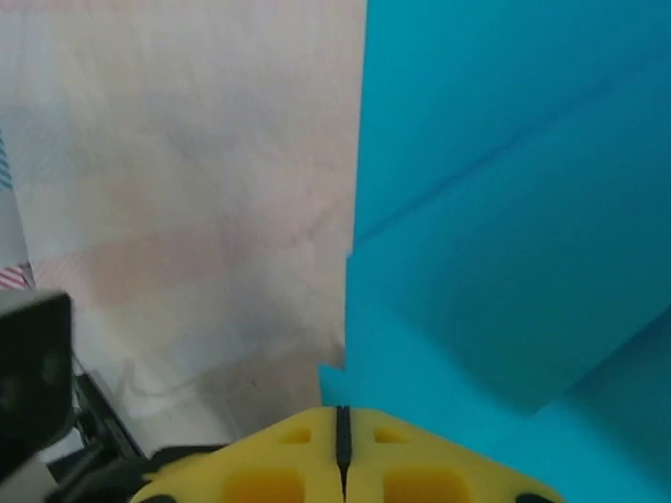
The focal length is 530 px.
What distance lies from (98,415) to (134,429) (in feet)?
0.227

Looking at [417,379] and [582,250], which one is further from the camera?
[417,379]

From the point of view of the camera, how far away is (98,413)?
1.359ft

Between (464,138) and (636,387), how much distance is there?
0.049 meters

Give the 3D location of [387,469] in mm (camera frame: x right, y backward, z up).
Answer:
(7, -70, -28)

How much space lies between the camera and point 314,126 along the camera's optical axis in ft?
0.428

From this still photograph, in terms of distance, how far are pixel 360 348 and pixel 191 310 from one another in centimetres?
11.1

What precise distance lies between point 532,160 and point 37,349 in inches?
5.24

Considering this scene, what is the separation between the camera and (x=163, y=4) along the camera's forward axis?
17.5 cm

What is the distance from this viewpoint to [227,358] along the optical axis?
209 mm

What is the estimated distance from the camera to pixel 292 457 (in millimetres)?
73

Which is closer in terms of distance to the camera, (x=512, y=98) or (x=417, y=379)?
(x=512, y=98)

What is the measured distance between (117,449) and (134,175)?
0.777 feet

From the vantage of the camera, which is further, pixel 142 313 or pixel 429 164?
pixel 142 313

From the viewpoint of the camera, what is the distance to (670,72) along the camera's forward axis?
68 mm

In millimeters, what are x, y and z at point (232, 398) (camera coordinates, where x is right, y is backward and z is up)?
(-42, -216, -59)

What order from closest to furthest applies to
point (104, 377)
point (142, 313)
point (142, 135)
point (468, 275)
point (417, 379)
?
point (468, 275), point (417, 379), point (142, 135), point (142, 313), point (104, 377)

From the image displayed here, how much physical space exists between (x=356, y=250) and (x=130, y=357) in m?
0.243

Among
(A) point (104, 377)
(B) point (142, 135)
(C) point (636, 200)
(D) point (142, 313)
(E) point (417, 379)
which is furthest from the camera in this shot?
(A) point (104, 377)

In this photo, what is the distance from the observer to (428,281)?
0.112 m

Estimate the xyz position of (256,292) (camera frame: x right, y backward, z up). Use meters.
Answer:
(-0.026, -0.177, -0.014)

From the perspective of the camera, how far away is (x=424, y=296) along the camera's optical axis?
0.114 meters

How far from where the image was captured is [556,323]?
9.0 centimetres
